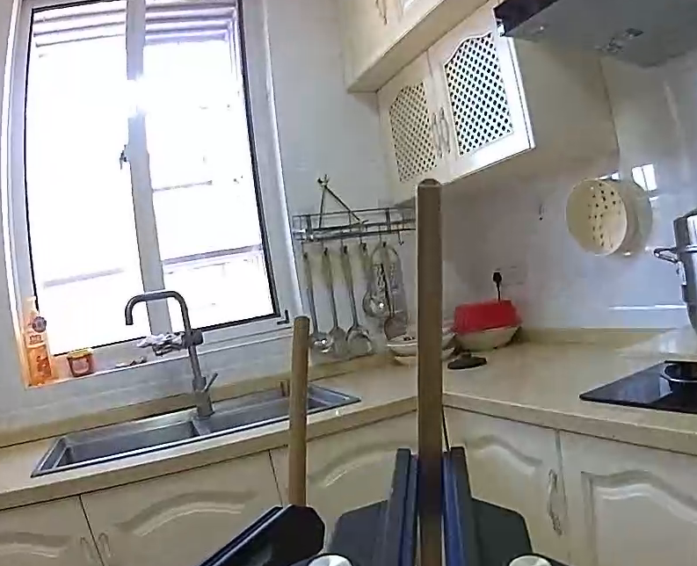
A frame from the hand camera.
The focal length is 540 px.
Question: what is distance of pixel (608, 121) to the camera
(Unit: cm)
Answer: Close to 131.0 centimeters.

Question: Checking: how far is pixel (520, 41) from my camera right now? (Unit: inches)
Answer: About 47.7 inches.

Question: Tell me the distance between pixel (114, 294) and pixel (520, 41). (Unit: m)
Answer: roughly 1.391 meters

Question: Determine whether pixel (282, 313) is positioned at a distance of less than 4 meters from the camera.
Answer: yes

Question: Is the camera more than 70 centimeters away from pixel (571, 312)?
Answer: yes

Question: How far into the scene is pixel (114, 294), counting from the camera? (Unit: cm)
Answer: I'd estimate 163.8 centimeters.

